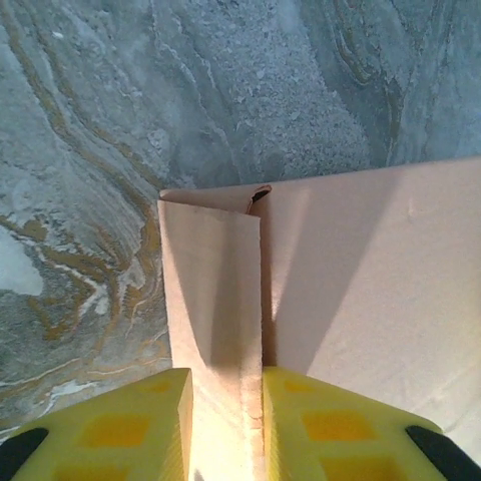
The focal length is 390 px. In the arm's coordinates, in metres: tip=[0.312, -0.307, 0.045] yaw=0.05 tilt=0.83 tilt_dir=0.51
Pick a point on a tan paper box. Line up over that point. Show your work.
Tan paper box: at (363, 278)
Spot straight below the gripper: (222, 389)
Error right in the image ~ 0.038 m
Error up in the image ~ 0.023 m
Image right, in the arm's axes = (cos(yaw), sin(yaw)) = (cos(0.05), sin(0.05)) = (0.999, 0.050)
Image up, in the arm's axes = (-sin(yaw), cos(yaw)) = (-0.050, 0.999)
Move = error right * image right + error up * image up = 0.038 * (0.999, 0.050) + 0.023 * (-0.050, 0.999) = (0.037, 0.025) m
Goal = tip + move = (0.312, -0.307) + (0.037, 0.025) = (0.349, -0.282) m
Distance to move = sqrt(0.037**2 + 0.025**2) = 0.045 m
Lined up before moving (within 0.02 m)? 0.045 >= 0.02, so no
